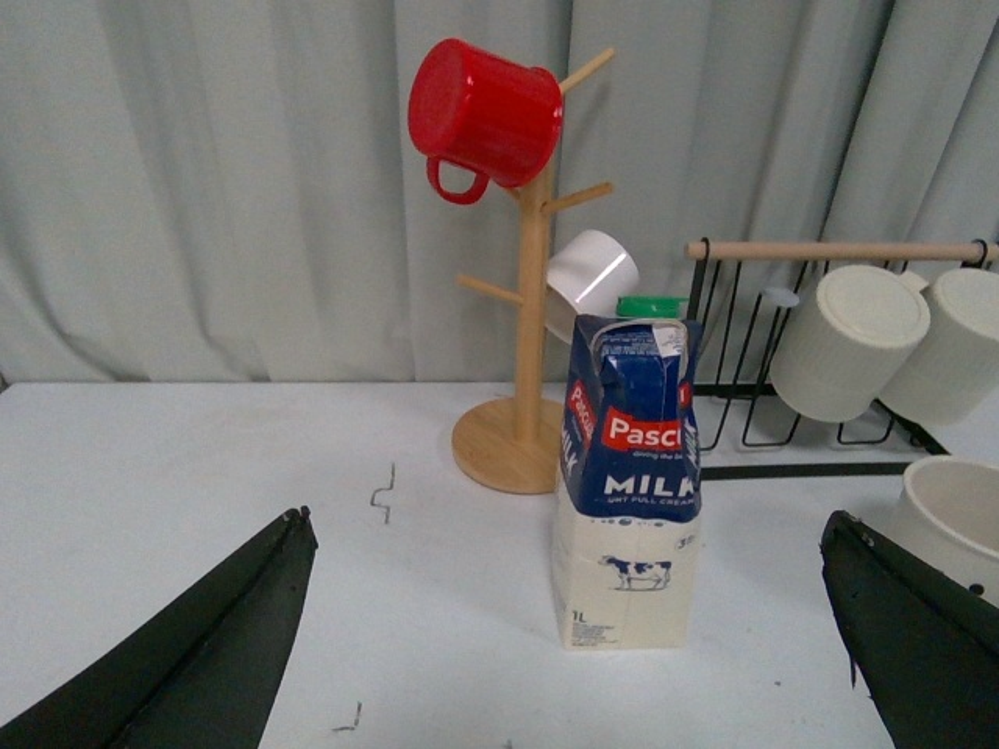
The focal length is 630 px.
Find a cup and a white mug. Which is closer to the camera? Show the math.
Cup: pixel (484, 110), depth ≈ 33.7 cm
White mug: pixel (854, 331), depth ≈ 40.9 cm
Compare the depths: 33.7 < 40.9
Closer to the camera: cup
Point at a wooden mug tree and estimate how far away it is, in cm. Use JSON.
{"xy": [504, 443], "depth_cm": 51.8}
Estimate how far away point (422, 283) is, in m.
0.537
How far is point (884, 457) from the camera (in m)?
0.534
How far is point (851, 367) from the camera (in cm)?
42.6
